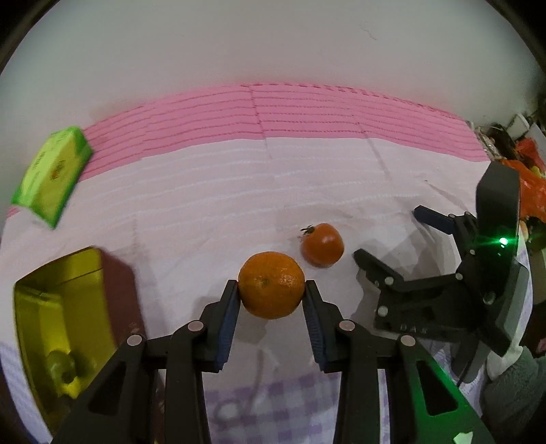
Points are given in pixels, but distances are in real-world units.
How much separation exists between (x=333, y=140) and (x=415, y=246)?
6.57 inches

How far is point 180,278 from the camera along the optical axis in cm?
16.3

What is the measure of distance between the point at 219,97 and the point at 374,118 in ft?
0.85

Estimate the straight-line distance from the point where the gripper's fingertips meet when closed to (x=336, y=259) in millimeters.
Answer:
66

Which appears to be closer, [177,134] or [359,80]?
[177,134]

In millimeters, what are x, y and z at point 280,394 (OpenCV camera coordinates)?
(7, 127, 131)

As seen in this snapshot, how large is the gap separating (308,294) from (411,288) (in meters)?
0.09

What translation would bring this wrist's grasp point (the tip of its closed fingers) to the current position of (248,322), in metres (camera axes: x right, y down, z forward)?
(-0.018, 0.035, 0.024)

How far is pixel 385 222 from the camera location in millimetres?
205

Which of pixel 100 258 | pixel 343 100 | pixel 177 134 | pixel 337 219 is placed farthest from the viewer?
pixel 343 100

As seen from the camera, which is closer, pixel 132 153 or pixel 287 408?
pixel 287 408

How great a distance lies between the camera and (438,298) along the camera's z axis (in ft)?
0.35

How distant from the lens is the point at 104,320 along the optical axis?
9.7cm

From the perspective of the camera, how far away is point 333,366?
0.06 metres

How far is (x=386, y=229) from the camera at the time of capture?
0.20 meters

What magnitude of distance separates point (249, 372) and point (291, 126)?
27.8cm

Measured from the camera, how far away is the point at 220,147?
0.748ft

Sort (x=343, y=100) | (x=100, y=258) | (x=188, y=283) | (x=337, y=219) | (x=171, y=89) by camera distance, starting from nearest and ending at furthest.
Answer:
(x=100, y=258) → (x=188, y=283) → (x=337, y=219) → (x=171, y=89) → (x=343, y=100)

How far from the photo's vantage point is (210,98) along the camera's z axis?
0.27 m

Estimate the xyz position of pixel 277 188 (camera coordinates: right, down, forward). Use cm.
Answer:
(0.5, -4.5, 21.0)

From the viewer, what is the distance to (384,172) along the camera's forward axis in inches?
9.28

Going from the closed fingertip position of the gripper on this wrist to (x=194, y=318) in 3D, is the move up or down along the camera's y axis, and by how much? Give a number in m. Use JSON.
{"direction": "down", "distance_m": 0.034}

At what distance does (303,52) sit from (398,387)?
40.4 cm

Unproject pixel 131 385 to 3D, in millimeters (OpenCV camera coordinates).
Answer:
(-44, 47, 41)

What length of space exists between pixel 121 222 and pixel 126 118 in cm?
21.2

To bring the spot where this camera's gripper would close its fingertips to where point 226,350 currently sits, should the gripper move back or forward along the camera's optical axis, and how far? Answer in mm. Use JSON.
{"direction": "back", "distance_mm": 56}

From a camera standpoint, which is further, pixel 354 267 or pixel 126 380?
pixel 354 267
